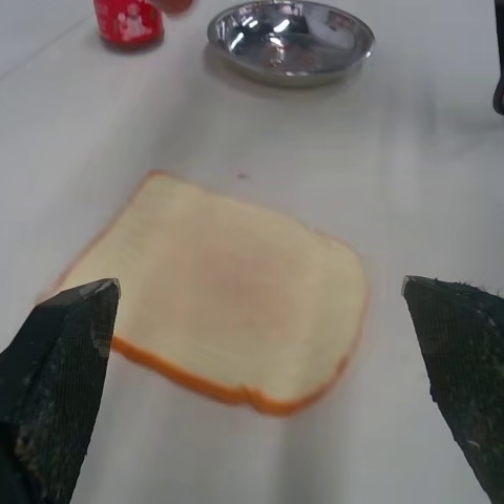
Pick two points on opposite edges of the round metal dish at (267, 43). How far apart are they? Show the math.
Actual size ≈ 14.0 cm
Edge pixels: (209, 43), (373, 43)
Apparent size = 373 - 209 = 164 px
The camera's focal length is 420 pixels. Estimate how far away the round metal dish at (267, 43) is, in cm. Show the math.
Depth = focal length × actual size / apparent size = 420 × 14.0 / 164 = 35.9 cm
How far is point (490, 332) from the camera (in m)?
0.068
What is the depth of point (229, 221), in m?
0.245
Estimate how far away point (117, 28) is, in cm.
35.1
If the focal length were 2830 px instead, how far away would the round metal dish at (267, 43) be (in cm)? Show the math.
Depth = focal length × actual size / apparent size = 2830 × 14.0 / 164 = 241.6 cm
